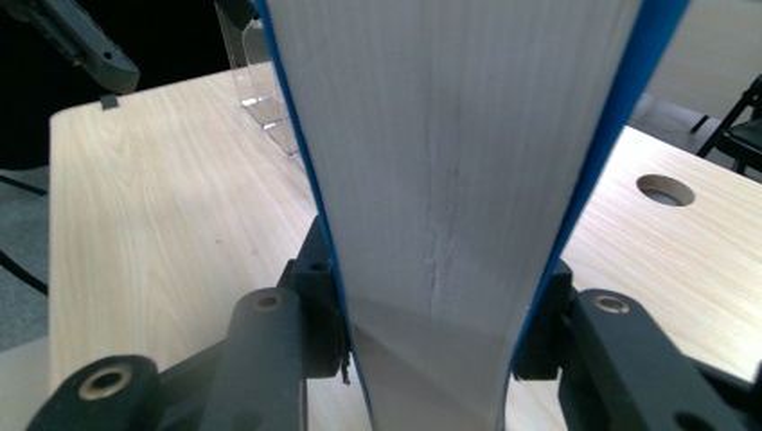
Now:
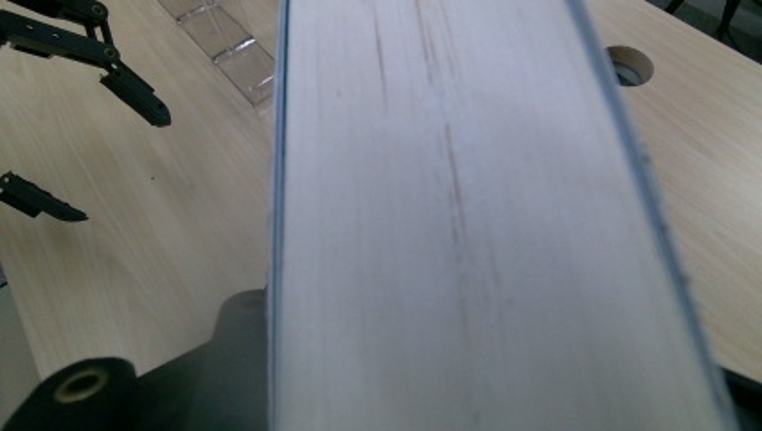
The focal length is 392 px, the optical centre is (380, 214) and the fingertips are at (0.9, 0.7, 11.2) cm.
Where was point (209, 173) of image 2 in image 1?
[273, 243]
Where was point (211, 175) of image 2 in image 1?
[274, 244]
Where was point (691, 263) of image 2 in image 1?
out of view
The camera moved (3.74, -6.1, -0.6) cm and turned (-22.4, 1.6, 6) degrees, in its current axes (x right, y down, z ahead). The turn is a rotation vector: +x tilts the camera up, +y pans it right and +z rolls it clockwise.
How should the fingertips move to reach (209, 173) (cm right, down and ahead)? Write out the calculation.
Match in image 1: (273, 243)
Lens distortion: small
With the camera's turn undone = (273, 243) rotated by (22.4, -1.6, -6) degrees = (252, 98)
Parallax in y = 98 - 173 = -75 px
Pixels from centre = 98 - 214 = -116 px
Depth = (focal length * move down - pixels from centre * move ahead) / parallax = (392 * (-6.1) - (-116) * (-0.6)) / (-75) = (-2391.2 - 69.6) / (-75) = -2460.8 / (-75) = 32.8 cm
Right of the camera = (x - centre x) * depth / focal length = (209 - 380) * 32.8 / 392 = -14.3 cm
Down from the camera = (y - centre y) * depth / focal length = (173 - 214) * 32.8 / 392 = -3.4 cm
Offset = (right, down, depth) - fingertips = (-14.3, -3.4, 32.8) - (0.9, 0.7, 11.2) = (-15.2, -4.1, 21.6) cm
Would the fingertips close on that exact spot? no
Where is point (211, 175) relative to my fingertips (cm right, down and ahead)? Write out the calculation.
Match in image 1: (274, 244)
Lens distortion: small
With the camera's turn undone = (274, 244) rotated by (22.4, -1.6, -6) degrees = (253, 99)
Parallax in y = 99 - 175 = -76 px
Pixels from centre = 99 - 214 = -115 px
Depth = (focal length * move down - pixels from centre * move ahead) / parallax = (392 * (-6.1) - (-115) * (-0.6)) / (-76) = (-2391.2 - 69) / (-76) = -2460.2 / (-76) = 32.4 cm
Right of the camera: about -14.1 cm
Down from the camera: about -3.3 cm
Offset = (right, down, depth) - fingertips = (-14.1, -3.3, 32.4) - (0.9, 0.7, 11.2) = (-15.0, -4.0, 21.2) cm
Would the fingertips close on that exact spot? no
